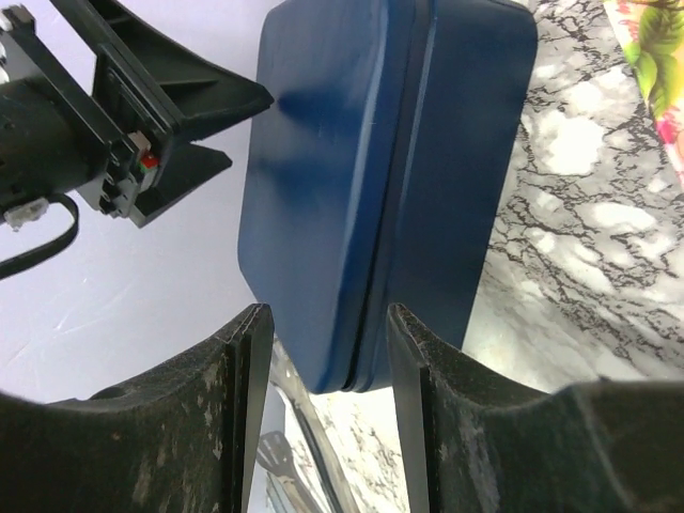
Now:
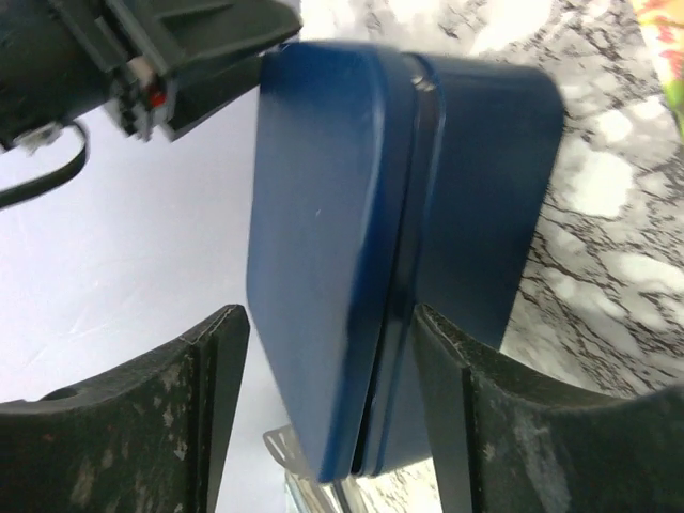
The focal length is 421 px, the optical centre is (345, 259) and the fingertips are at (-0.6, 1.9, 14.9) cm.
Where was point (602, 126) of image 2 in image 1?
[574, 97]
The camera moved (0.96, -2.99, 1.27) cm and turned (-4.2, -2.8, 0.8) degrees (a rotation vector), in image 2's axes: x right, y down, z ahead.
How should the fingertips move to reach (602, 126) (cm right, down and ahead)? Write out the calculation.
In image 1: (574, 97)
Lens distortion: small
Without the rotation = (574, 97) rotated by (4.2, 2.8, -0.8) degrees = (607, 52)
Shift in y = 52 − 126 = -74 px
Pixels from centre = 52 − 259 = -207 px
Depth = (focal length × move down − pixels from centre × move ahead) / shift = (421 × (-2.99) − (-207) × 1.27) / (-74) = (-1258.79 − (-262.89)) / (-74) = -995.9 / (-74) = 13.5 cm
Right of the camera ≈ 8.4 cm
Down from the camera ≈ -4.3 cm
From the fingertips = (right, down, depth) − fingertips = (8.4, -4.3, 13.5) − (-0.6, 1.9, 14.9) = (9.0, -6.2, -1.4) cm
Would the fingertips close on that exact spot? no
